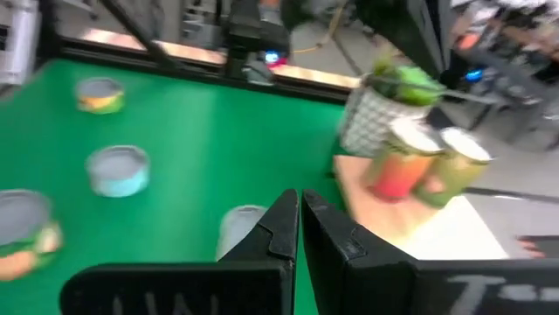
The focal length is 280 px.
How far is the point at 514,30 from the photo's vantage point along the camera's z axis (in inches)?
115.44

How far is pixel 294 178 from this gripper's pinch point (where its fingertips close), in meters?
0.34

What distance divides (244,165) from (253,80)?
0.26m

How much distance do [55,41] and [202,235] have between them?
49.2 cm

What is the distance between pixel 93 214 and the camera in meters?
0.33

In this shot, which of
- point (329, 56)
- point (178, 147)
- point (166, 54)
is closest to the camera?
point (178, 147)

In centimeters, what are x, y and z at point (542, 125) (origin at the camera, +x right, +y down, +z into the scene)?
(291.8, -35.8, 312.1)

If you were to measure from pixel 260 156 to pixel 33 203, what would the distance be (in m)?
0.29

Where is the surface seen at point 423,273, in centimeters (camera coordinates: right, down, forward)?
(1.9, 1.5, 3.7)

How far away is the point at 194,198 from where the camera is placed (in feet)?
1.24

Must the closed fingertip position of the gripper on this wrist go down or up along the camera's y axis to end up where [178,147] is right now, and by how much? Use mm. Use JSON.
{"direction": "up", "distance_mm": 35}

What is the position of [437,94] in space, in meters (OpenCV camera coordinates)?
(0.250, -0.101, 0.448)

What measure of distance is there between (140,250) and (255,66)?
44.8cm

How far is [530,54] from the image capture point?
2.95 m

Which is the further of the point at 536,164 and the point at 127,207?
the point at 536,164

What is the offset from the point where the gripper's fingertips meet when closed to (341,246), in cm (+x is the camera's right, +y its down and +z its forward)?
(0.4, 0.2, -4.3)

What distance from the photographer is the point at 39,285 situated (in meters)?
0.26

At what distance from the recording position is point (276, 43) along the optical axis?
0.58m

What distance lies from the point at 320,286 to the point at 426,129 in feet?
1.16

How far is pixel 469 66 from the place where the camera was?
344.3cm

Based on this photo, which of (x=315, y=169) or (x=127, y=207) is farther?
(x=315, y=169)

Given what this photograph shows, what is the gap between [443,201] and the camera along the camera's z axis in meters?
0.40

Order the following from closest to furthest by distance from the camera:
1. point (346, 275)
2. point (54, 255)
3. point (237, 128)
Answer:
point (346, 275)
point (54, 255)
point (237, 128)

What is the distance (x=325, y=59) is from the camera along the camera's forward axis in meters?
3.22

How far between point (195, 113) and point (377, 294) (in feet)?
1.69

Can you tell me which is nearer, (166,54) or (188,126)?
(188,126)

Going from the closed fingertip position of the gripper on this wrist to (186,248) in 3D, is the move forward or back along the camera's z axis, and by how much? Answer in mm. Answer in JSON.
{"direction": "forward", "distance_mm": 214}
